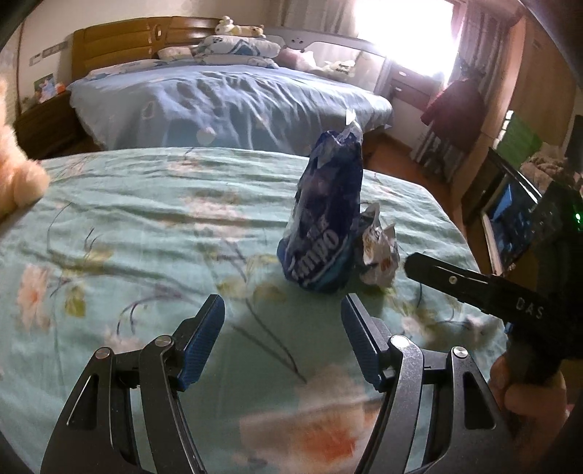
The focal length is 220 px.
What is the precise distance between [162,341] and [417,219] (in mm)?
300

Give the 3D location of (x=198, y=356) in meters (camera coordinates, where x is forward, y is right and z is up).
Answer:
(0.076, -0.032, -0.045)

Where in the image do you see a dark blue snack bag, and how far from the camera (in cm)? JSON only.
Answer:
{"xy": [325, 222], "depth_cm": 13.0}

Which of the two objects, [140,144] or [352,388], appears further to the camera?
[140,144]

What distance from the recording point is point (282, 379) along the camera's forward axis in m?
0.115

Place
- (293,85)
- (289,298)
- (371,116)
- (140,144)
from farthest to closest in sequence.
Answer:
(371,116) → (293,85) → (140,144) → (289,298)

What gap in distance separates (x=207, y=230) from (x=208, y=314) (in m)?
0.102

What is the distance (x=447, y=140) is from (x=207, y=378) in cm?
242.7

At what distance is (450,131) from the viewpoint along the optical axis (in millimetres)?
1432

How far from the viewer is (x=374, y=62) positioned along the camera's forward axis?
50.85 inches

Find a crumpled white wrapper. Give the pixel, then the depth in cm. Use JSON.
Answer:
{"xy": [379, 251], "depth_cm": 14.6}

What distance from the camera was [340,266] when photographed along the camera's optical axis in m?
0.139

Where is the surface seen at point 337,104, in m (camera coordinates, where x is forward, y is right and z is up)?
(0.705, 0.210, 0.501)

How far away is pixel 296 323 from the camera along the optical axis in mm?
143

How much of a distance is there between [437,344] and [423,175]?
2186 mm

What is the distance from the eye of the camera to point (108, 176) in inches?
8.27

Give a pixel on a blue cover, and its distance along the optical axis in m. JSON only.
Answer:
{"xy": [226, 102], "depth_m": 0.371}

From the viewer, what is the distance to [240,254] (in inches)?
6.84

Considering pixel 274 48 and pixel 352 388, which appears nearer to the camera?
pixel 352 388

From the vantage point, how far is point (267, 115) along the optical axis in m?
0.452

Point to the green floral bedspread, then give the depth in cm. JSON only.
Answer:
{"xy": [145, 226], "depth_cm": 17.2}
